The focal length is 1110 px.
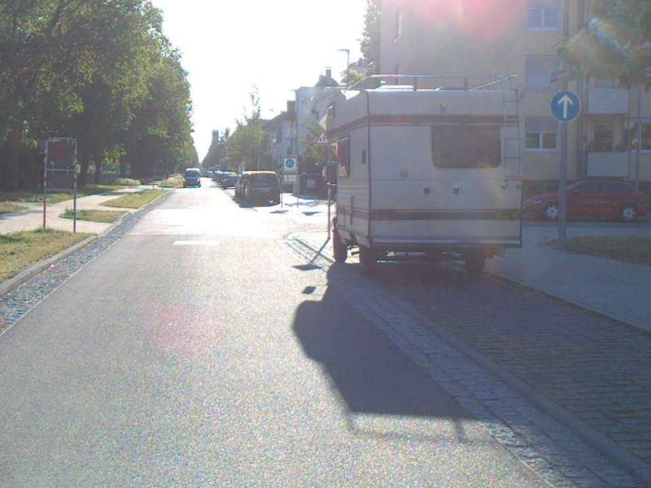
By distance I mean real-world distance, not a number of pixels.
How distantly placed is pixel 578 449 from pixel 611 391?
1671mm

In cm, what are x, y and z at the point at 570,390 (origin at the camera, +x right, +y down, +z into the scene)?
(178, 101, 828)

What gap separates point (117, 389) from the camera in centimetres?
794

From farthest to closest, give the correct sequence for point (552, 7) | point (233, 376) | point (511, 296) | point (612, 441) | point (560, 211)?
point (552, 7), point (560, 211), point (511, 296), point (233, 376), point (612, 441)

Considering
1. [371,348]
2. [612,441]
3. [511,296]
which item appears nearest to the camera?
[612,441]

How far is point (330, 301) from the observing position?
1359 cm

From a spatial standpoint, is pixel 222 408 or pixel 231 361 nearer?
pixel 222 408

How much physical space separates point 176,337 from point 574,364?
11.6 feet

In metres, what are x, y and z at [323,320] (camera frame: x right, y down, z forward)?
(-0.03, 0.77, 11.78)

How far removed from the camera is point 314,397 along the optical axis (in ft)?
26.1

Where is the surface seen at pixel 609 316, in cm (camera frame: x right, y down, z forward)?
(305, 74, 1223)

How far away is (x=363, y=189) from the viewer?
15865mm

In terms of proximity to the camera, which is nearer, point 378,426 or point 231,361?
point 378,426

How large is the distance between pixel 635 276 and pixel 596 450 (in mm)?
9534

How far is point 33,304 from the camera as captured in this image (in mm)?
12741

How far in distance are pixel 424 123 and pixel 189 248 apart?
8.19m

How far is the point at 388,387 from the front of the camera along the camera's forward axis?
27.3 ft

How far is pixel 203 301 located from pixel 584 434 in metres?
6.68

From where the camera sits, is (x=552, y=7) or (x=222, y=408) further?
(x=552, y=7)

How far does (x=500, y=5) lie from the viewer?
173ft

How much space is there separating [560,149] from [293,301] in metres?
41.7

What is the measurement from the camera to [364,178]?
1577 centimetres

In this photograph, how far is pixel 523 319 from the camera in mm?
11974
